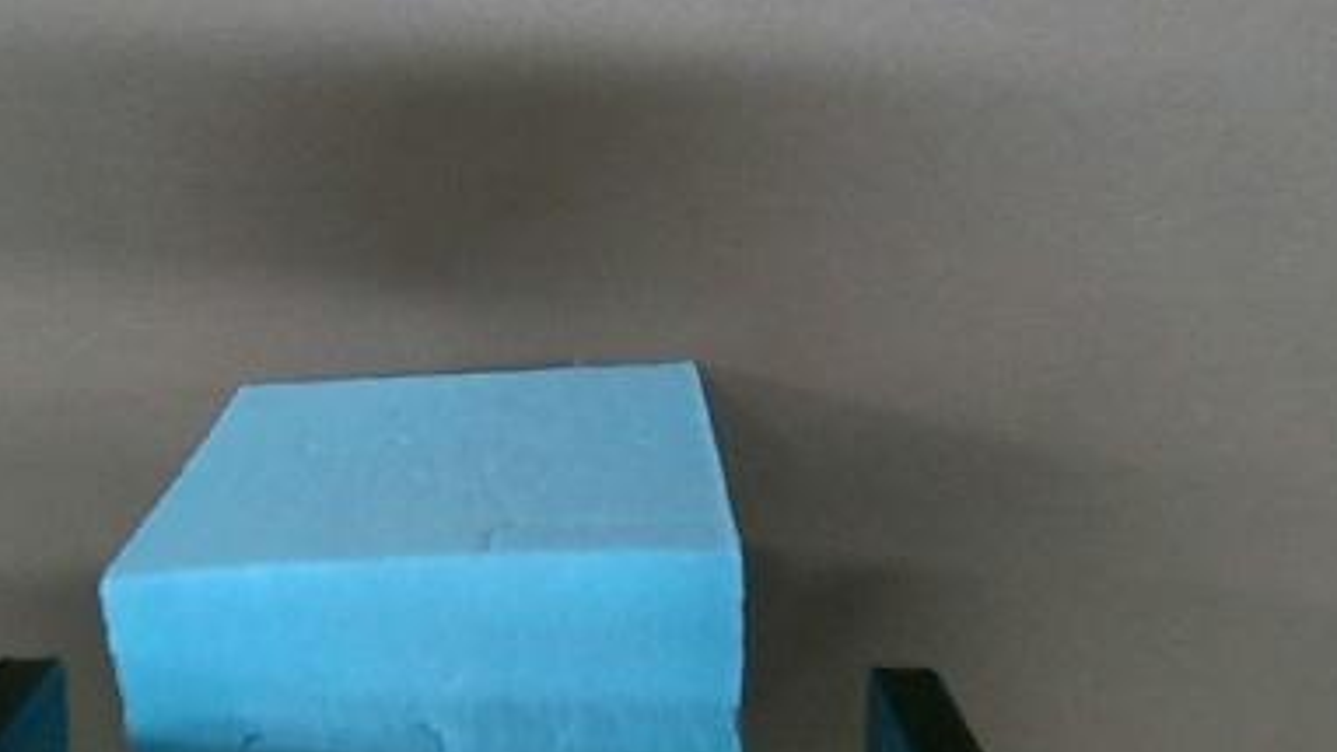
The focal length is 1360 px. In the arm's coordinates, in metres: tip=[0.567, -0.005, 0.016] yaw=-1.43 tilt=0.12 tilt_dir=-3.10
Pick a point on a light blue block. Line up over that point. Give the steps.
Light blue block: at (425, 617)
Spot straight below the gripper: (471, 692)
Error right in the picture ~ -0.001 m
Error up in the picture ~ 0.027 m
Picture right, in the arm's axes = (cos(yaw), sin(yaw)) = (cos(-1.43), sin(-1.43)) = (0.140, -0.990)
Picture up, in the arm's axes = (-sin(yaw), cos(yaw)) = (0.990, 0.140)
Move = error right * picture right + error up * picture up = -0.001 * (0.140, -0.990) + 0.027 * (0.990, 0.140) = (0.027, 0.005) m
New position = tip + move = (0.567, -0.005) + (0.027, 0.005) = (0.594, 0.000) m
Length of the move = sqrt(0.027**2 + 0.005**2) = 0.027 m
Lined up before moving (within 0.02 m)? 0.027 >= 0.02, so no
